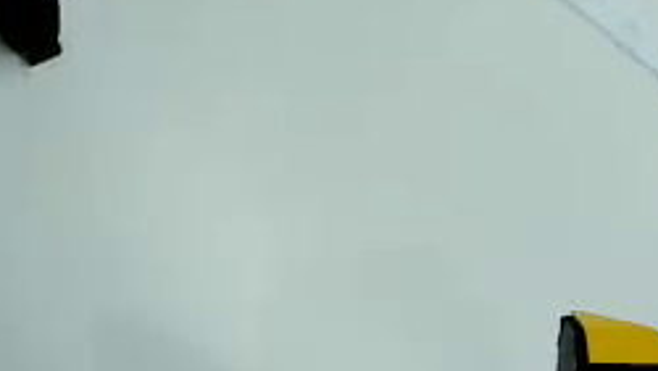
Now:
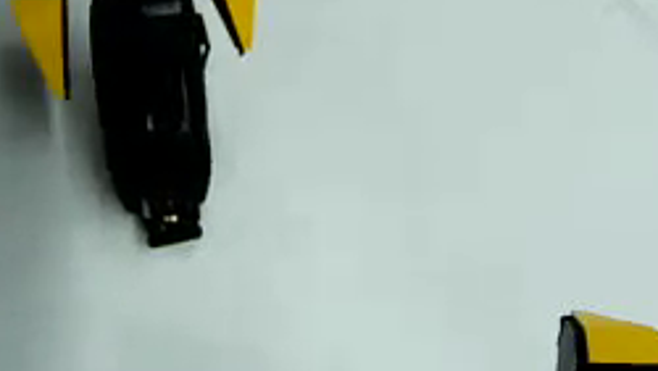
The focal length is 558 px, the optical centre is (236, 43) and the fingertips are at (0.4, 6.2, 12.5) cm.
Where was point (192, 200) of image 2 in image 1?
[58, 38]
